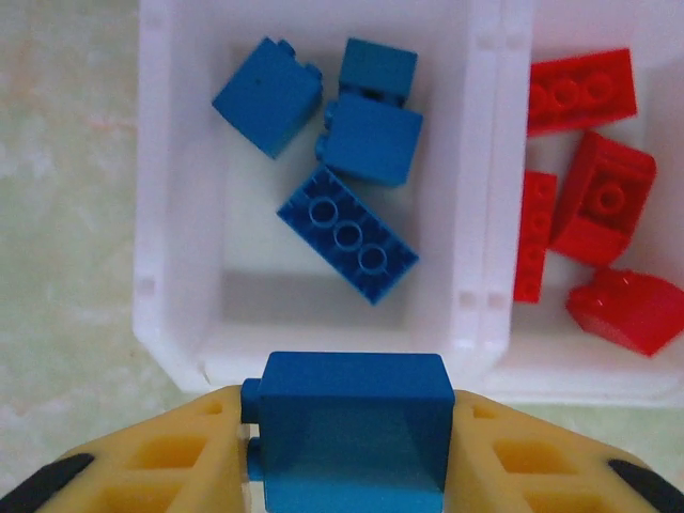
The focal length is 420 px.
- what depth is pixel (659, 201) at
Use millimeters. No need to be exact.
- From the look of it, pixel (659, 201) is 209 millimeters from the camera.
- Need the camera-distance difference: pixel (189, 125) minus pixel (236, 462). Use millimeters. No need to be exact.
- The depth of pixel (189, 125) minus the depth of pixel (236, 462) comes out to 85 millimeters.
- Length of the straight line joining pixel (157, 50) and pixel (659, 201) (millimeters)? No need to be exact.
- The 3D distance between pixel (157, 50) and pixel (659, 201) comes to 236 millimeters.
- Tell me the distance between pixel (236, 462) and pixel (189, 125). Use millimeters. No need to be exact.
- In the real scene, pixel (236, 462) and pixel (189, 125) are separated by 128 millimeters, point to point.
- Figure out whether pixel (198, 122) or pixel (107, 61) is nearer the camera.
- The nearer to the camera, of pixel (107, 61) and pixel (198, 122), is pixel (198, 122).
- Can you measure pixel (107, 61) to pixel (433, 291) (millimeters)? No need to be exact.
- The segment joining pixel (107, 61) and pixel (433, 291) has a length of 199 millimeters.
